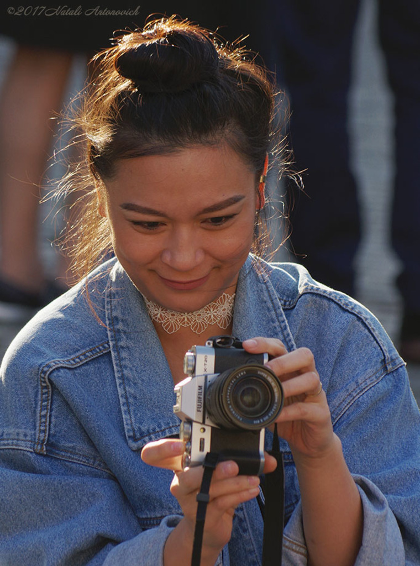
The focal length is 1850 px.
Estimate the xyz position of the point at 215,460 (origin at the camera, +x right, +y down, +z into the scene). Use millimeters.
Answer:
(10, 339, 3537)

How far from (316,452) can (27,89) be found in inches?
209

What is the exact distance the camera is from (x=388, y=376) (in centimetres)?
448

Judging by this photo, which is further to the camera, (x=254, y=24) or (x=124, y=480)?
(x=254, y=24)

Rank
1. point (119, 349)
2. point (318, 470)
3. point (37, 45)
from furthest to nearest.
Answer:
1. point (37, 45)
2. point (119, 349)
3. point (318, 470)

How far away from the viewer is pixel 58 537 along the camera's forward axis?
4023 mm

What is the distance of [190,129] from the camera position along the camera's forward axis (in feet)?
13.7

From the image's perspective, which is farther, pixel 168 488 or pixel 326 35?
pixel 326 35

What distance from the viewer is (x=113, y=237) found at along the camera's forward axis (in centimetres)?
434

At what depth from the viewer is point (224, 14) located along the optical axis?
8.79m

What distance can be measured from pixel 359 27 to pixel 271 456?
5890 mm

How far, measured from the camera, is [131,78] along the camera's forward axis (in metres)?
4.32

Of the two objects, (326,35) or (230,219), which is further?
(326,35)

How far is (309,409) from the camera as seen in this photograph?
12.2 ft

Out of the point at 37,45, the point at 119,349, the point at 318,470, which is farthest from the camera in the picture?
the point at 37,45

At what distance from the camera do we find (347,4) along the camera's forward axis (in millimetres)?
9000

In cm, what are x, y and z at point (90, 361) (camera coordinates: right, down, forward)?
(-29, 19, 444)

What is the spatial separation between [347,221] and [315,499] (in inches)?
215

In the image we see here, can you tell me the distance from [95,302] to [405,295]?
4.94 metres

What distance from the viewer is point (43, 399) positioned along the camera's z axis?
4254 mm

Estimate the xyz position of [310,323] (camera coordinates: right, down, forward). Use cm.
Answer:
(26, 10, 471)

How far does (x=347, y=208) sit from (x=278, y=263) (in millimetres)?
3973

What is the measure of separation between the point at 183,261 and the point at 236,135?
403mm
